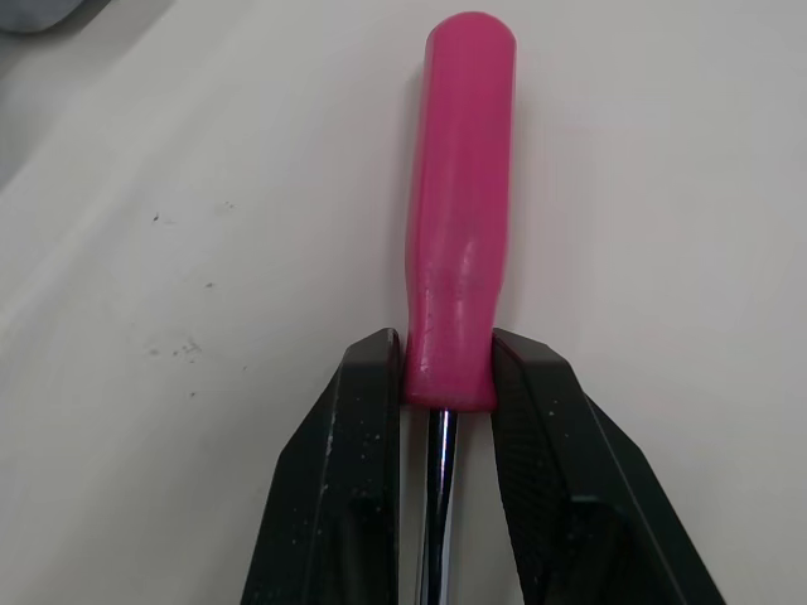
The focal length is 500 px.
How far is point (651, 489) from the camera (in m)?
0.061
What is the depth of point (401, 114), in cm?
12.1
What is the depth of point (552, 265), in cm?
11.0
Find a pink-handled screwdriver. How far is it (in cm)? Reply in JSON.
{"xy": [459, 190], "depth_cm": 9.4}
